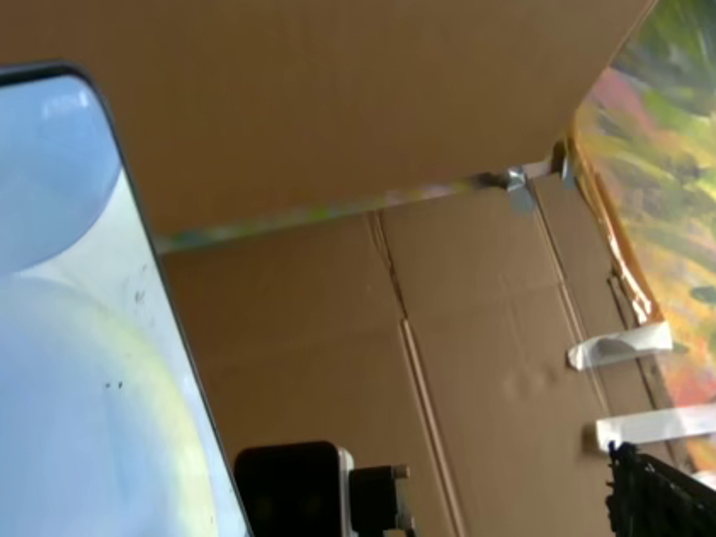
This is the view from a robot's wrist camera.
the spot at (512, 206) distance to camera:
107 centimeters
depth at the spot at (548, 349):
100 centimeters
the spot at (494, 243) observed depth:
105 centimeters
range delta the spot at (468, 349) minus the spot at (609, 12):
34 centimeters
camera-to-spot at (507, 400) distance:
98 centimeters
